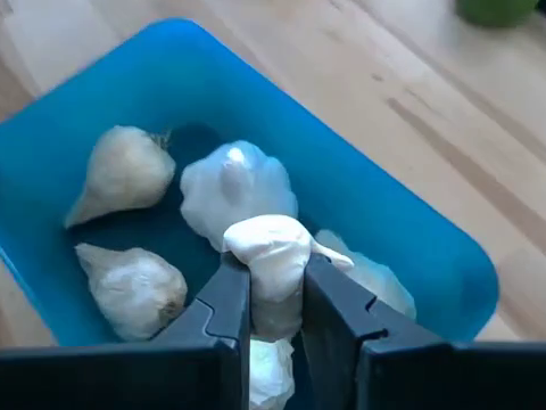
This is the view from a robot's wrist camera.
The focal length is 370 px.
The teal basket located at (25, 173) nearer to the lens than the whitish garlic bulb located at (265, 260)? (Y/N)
N.
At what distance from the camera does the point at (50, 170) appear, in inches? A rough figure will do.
About 7 in.
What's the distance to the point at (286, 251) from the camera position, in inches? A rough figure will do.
Approximately 4 in.
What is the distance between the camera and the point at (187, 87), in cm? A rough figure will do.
Estimated at 20 cm.
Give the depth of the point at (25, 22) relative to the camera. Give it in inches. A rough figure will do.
Looks like 10 in.
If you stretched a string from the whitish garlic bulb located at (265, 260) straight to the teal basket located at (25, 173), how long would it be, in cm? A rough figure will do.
About 14 cm, straight-line.
